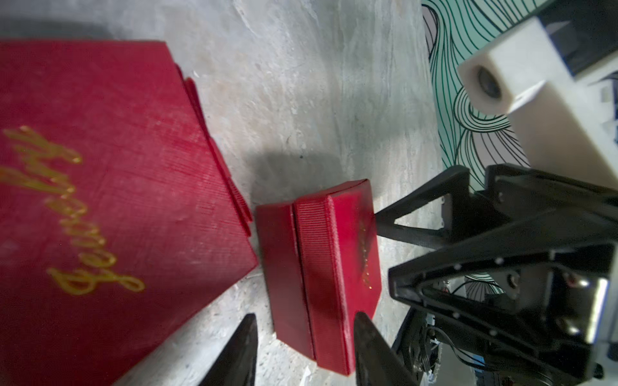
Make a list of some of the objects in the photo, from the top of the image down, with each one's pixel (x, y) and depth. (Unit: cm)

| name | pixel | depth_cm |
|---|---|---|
| red jewelry box | [122, 218] | 6.3 |
| red jewelry box | [321, 262] | 10.8 |

